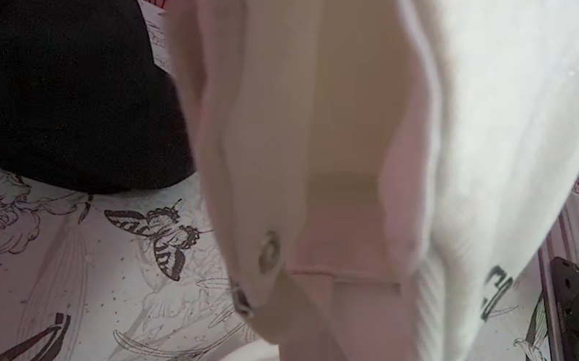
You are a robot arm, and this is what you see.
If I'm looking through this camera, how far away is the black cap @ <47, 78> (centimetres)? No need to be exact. 46 centimetres
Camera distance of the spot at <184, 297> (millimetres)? 441 millimetres
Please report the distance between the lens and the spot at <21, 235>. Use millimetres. 456 millimetres
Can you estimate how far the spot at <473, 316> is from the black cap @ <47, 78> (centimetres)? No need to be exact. 45 centimetres
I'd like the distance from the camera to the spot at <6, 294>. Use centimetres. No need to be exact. 42 centimetres
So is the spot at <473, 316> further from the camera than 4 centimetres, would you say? yes
